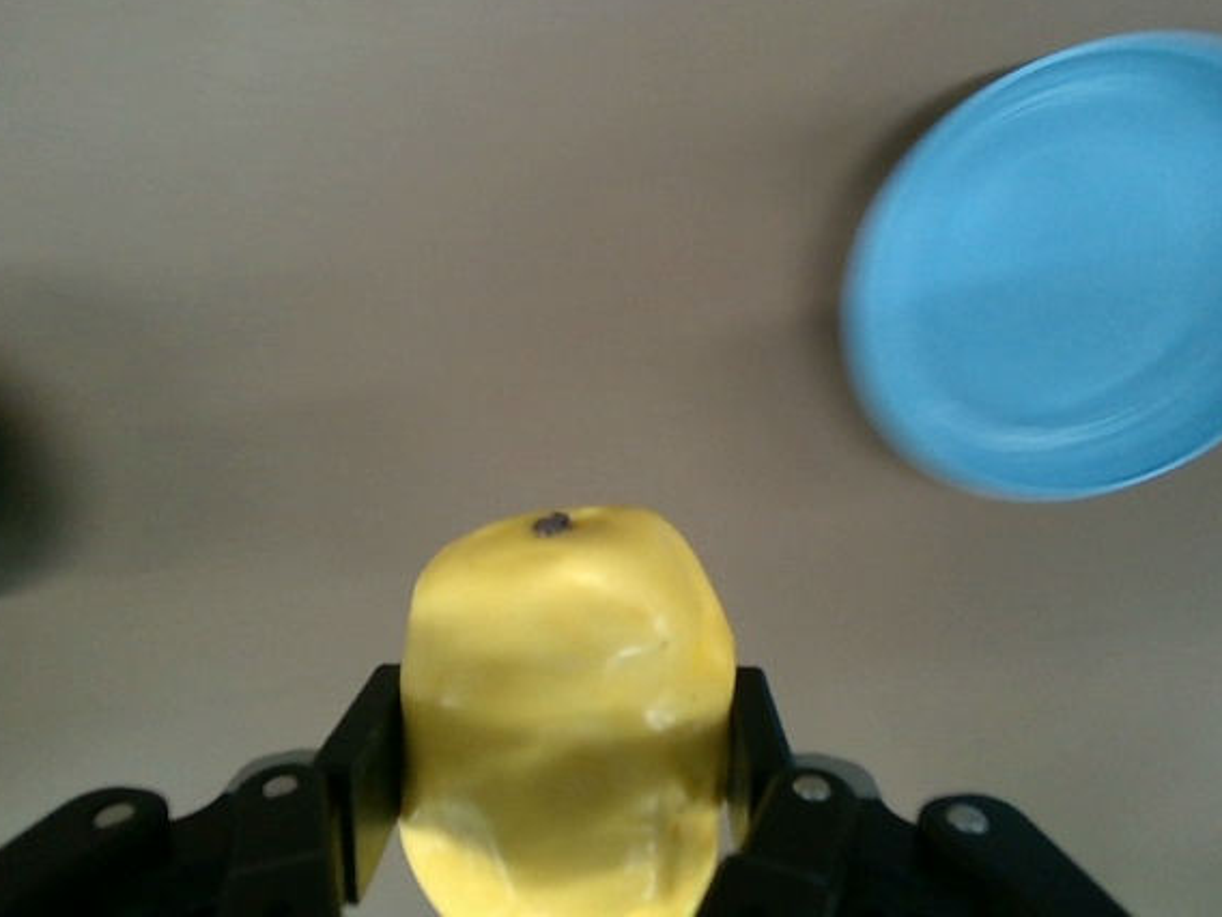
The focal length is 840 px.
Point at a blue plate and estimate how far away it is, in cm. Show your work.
Position in the image: (1081, 280)
Opposite edges: (1076, 48), (1076, 496)
Span in pixels = 496 − 48 = 448 px
Actual span ≈ 19.8 cm
Depth = focal length × actual span ÷ span in pixels = 840 × 19.8 ÷ 448 = 37.1 cm
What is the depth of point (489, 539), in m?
0.153
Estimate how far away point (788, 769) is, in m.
0.118
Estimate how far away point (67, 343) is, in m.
0.401
